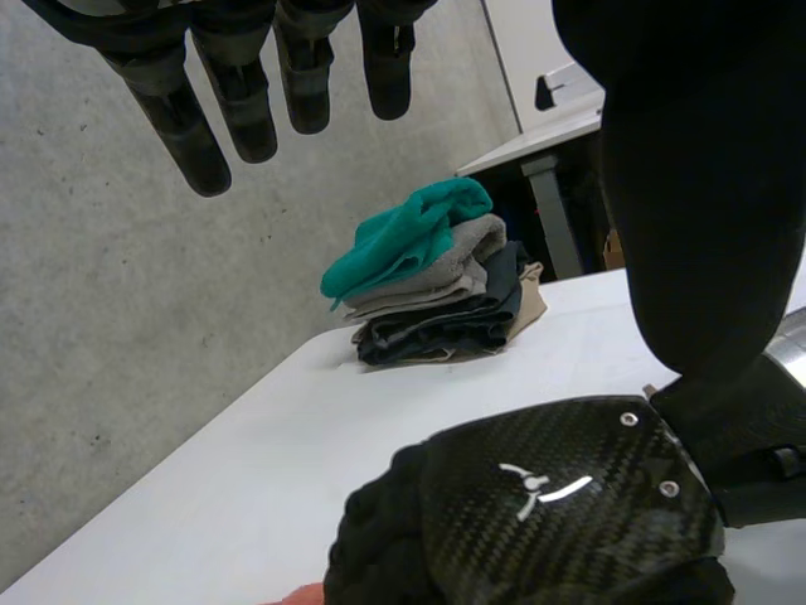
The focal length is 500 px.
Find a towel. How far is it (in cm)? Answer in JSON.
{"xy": [398, 242], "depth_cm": 57.0}
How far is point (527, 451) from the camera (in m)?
0.179
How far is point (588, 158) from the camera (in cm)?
167.3
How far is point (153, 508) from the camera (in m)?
0.549
